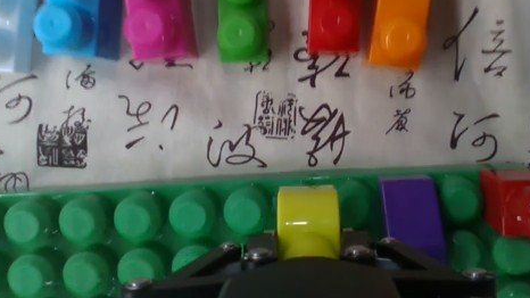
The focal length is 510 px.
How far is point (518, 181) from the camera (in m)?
0.284
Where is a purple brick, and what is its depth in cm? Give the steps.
Location: (413, 225)
Edge pixels: (384, 224), (439, 217)
Size in the image = √((439 − 384)² + (224 − 217)²) = 55 px
Physical size ≈ 3.1 cm
Distance from the camera = focal length × physical size ÷ size in the image = 510 × 3.1 ÷ 55 = 28.7 cm
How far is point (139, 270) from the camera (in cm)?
29.3
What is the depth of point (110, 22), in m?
0.314
